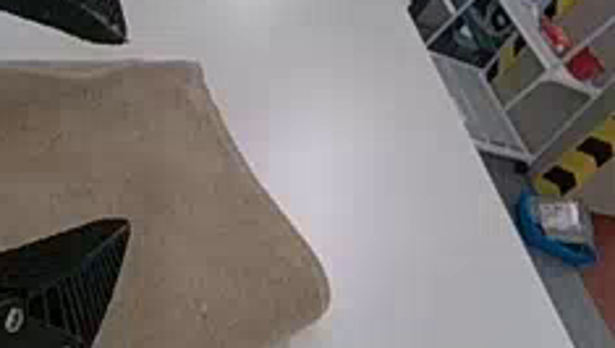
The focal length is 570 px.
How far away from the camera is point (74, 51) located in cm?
39.3

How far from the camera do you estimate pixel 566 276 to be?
83.57 inches

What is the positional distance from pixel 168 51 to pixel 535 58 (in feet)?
7.681

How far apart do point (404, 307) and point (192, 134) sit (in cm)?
18.8

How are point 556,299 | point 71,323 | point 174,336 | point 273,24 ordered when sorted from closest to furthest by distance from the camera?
point 71,323 < point 174,336 < point 273,24 < point 556,299

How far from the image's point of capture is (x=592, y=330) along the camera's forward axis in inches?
77.94

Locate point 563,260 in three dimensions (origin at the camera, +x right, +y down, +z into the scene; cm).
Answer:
(96.5, 32.3, 212.3)

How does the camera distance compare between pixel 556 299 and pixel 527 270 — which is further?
pixel 556 299

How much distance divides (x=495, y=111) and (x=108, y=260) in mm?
2492

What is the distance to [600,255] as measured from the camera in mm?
2349

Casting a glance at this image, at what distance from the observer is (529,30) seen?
2.076m

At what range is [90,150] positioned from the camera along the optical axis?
0.318 m

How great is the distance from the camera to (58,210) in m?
0.296

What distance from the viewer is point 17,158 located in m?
0.297

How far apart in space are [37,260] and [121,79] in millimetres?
180

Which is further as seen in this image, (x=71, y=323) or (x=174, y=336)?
(x=174, y=336)

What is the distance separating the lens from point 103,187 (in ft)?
1.027

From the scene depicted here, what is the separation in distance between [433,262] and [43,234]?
281 millimetres

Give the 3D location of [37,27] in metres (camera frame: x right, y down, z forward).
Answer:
(-0.185, -0.101, 0.390)

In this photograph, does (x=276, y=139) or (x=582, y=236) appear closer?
(x=276, y=139)

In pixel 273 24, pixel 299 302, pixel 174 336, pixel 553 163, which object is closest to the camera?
pixel 174 336

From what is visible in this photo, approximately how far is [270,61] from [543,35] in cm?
192.4

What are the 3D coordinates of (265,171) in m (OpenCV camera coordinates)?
(-0.030, -0.003, 0.416)
